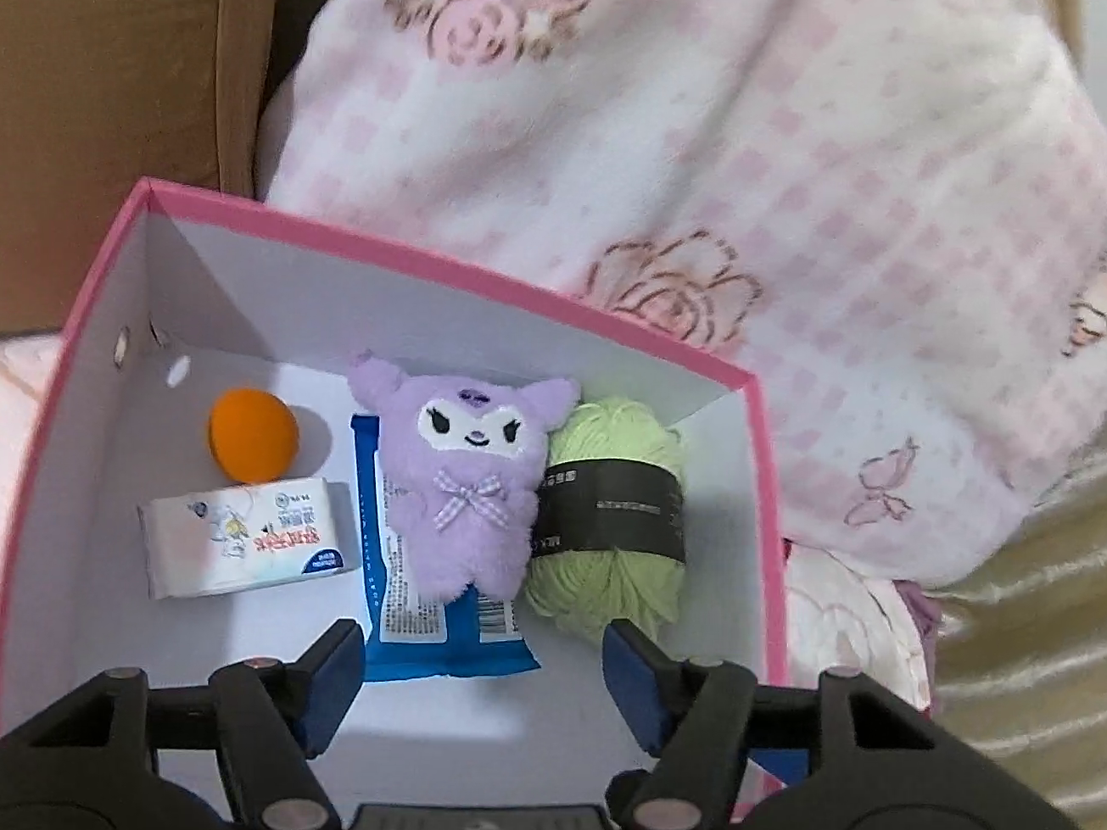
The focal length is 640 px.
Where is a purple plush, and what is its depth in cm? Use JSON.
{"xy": [462, 446], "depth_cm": 26.6}
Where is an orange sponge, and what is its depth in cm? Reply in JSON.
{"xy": [250, 430], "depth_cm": 24.6}
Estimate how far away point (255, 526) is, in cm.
25.4
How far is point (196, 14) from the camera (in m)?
0.16
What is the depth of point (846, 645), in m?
0.41
